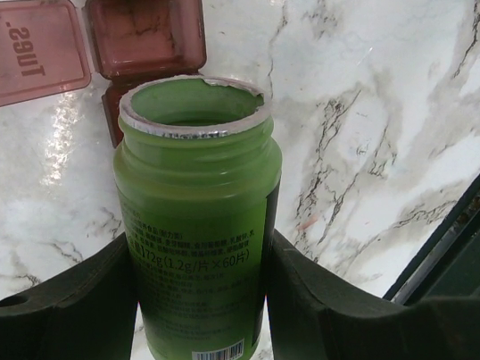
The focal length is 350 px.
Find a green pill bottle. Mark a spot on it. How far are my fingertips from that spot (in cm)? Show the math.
Where the fingertips would meet: at (204, 234), depth: about 14.9 cm
Green pill bottle: at (197, 159), depth: about 8.4 cm
Ahead = object depth - fingertip depth = 8.4 - 14.9 = -6.5 cm
Right of the fingertips: about 0.1 cm
Down from the fingertips: about -2.6 cm
Total distance = sqrt(ahead^2 + right^2 + down^2) = sqrt((-6.5)^2 + 0.1^2 + (-2.6)^2) = 7.0 cm
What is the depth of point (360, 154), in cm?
18.6
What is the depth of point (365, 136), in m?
0.181
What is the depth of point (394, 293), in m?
0.253
